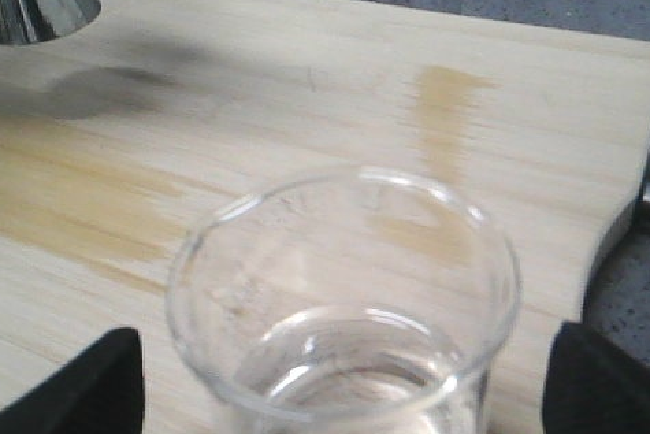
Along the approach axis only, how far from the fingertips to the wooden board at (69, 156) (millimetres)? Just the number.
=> 115
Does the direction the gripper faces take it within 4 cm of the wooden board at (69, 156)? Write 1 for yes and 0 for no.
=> 0
